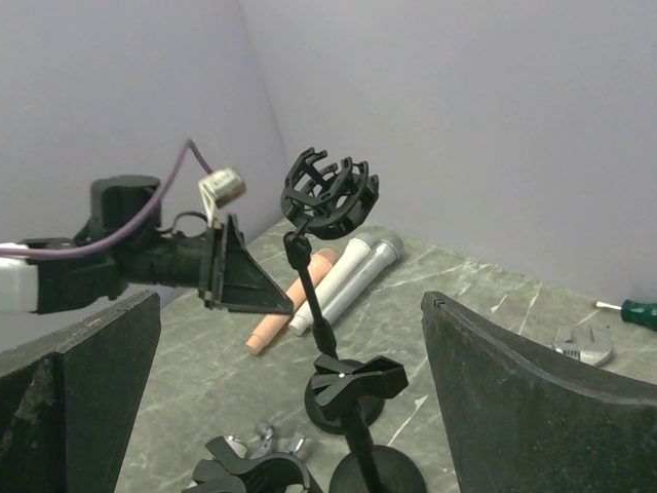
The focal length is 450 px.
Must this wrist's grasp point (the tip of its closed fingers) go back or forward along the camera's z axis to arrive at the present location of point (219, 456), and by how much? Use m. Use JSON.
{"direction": "forward", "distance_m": 0.176}

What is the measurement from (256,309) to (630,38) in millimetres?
476

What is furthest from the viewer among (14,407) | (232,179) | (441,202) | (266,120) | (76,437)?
(266,120)

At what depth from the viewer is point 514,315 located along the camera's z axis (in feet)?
2.19

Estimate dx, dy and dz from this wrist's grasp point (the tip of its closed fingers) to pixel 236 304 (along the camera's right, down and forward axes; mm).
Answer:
(-82, 42, 308)

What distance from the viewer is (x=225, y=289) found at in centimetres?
45.4

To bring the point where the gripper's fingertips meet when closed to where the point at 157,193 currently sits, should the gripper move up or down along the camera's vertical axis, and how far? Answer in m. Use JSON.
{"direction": "up", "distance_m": 0.069}

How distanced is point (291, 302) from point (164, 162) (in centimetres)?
47.8

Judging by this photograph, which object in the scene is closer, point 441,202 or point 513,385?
point 513,385

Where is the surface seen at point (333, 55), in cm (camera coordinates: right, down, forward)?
(0.7, -32.2, 75.2)

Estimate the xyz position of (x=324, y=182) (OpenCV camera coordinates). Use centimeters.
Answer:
(-0.4, -6.3, 43.6)

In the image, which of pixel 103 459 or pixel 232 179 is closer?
pixel 103 459

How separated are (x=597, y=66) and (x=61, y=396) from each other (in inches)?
23.16

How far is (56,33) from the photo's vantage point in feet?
2.08

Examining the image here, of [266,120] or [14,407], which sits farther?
[266,120]

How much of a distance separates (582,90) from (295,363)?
1.707ft

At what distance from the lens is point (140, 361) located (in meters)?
0.13

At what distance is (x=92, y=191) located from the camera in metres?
0.41

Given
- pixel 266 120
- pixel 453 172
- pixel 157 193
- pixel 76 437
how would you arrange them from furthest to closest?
pixel 266 120, pixel 453 172, pixel 157 193, pixel 76 437

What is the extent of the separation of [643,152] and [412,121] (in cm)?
31.4

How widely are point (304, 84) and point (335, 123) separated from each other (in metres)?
0.09

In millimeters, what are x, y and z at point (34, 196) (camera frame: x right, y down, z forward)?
(-461, -78, 669)

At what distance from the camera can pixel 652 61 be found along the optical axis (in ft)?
1.53

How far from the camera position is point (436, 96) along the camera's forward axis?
0.66 meters

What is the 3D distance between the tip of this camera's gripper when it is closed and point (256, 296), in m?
0.33

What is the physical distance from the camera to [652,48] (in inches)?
18.12

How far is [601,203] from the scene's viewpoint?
58.4 cm
